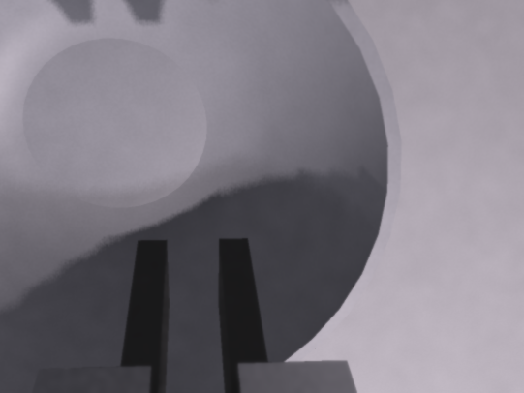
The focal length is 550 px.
which direction should the robot hand go, and how much, to face the bowl @ column 130, row 140 straight on
I need it in cm. Return JSON. Use signs: + is right and down.
=> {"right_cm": -1.9, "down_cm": 0.0}
How would the gripper need to translate, in its own coordinates, for its tips to touch point column 246, row 97? I need it in cm. Return JSON. Positive means right and down and forward.
=> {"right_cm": 1.6, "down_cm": -1.5, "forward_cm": 6.0}
Before approaching point column 501, row 36, how far must I move horizontally and vertically to be lined up? I need it in cm. Return JSON. Positive means right and down.
=> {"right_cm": 9.4, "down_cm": -2.9}
How much more forward travel do the fingers need to be level with the bowl @ column 130, row 140? I need it in cm. Return JSON.
=> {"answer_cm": 6.3}
